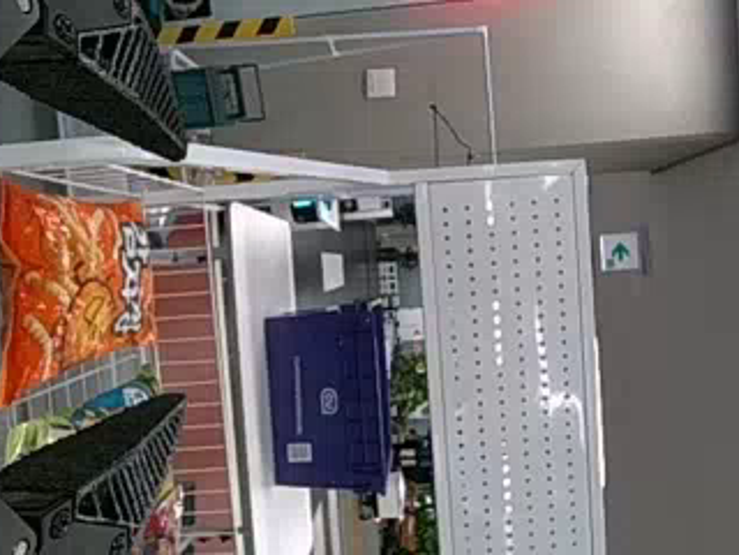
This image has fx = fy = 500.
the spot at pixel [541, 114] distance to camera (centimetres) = 214.2
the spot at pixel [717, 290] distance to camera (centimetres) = 234.1
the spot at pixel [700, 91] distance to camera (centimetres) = 207.6
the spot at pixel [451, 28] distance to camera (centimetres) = 198.1
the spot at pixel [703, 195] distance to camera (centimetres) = 240.5
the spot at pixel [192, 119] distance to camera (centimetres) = 183.7
